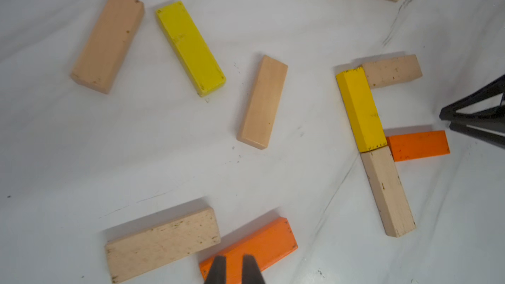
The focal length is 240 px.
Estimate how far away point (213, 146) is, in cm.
23.4
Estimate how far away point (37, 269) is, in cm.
18.3
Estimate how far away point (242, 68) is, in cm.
25.7
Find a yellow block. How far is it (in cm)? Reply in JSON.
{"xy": [186, 41], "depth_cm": 23.1}
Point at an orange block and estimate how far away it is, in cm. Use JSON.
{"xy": [269, 244], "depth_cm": 21.7}
